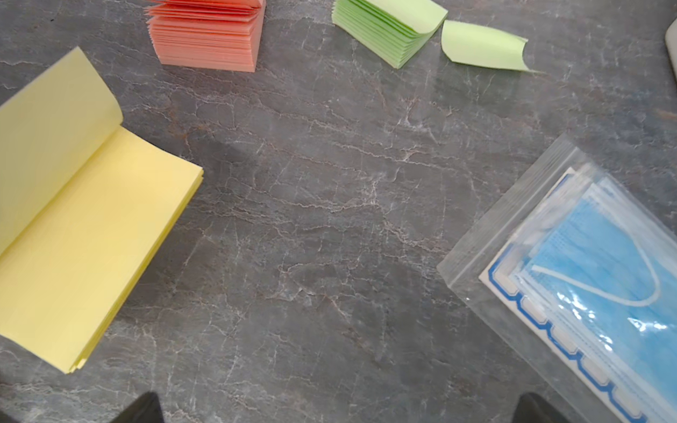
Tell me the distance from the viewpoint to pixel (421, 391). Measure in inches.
8.9 inches

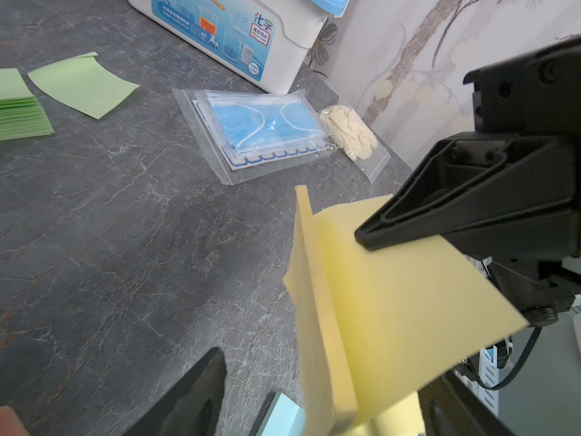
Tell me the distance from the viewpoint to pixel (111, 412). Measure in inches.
7.8 inches

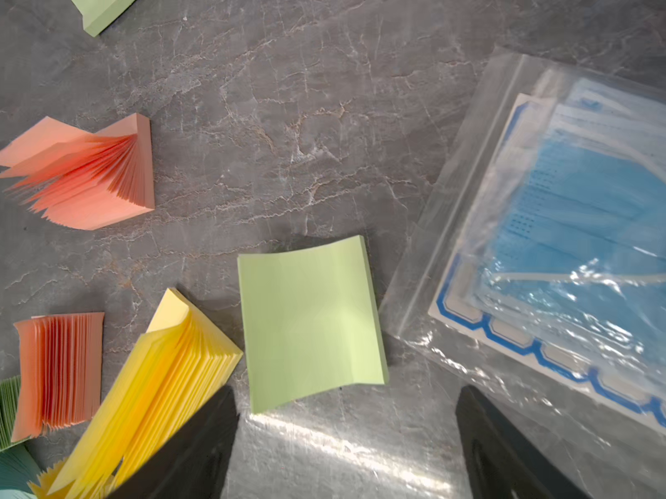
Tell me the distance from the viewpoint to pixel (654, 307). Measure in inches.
4.5 inches

